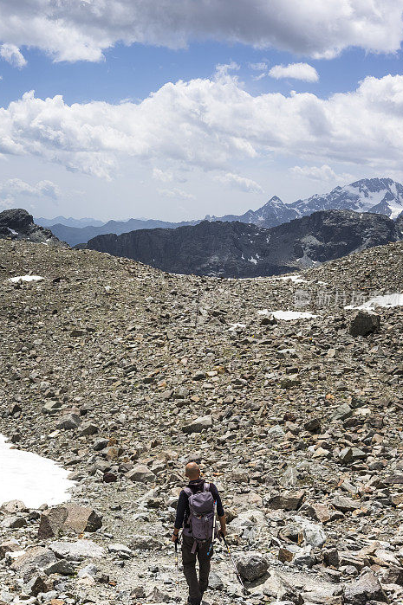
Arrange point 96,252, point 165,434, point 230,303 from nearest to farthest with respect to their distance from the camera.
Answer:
1. point 165,434
2. point 230,303
3. point 96,252

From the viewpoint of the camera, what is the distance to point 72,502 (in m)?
13.0

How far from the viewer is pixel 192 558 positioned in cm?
840

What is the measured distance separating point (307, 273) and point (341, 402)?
2264 centimetres

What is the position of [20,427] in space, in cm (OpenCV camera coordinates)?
(-768, 530, 1962)

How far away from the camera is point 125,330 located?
86.9ft

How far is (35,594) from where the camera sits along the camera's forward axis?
7.77 metres

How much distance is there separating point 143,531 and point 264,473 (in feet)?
14.3

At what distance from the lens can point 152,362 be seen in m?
22.7

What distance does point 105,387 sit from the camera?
21462mm

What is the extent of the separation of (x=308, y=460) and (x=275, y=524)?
3454 millimetres

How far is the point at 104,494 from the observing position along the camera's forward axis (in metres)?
13.5

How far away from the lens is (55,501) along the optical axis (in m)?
13.2

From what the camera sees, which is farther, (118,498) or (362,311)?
(362,311)

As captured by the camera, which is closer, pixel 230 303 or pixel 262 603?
pixel 262 603

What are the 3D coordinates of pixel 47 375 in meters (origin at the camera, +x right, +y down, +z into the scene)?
(-7.81, 3.69, 23.42)

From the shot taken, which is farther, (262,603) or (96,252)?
(96,252)

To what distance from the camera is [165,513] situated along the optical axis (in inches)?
468

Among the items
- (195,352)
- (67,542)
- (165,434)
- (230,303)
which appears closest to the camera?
(67,542)

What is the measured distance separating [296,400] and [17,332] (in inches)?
709

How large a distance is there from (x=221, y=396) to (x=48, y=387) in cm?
878

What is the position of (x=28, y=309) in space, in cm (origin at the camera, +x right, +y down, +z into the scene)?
(-1130, 46, 3007)

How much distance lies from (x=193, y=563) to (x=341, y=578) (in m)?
2.88
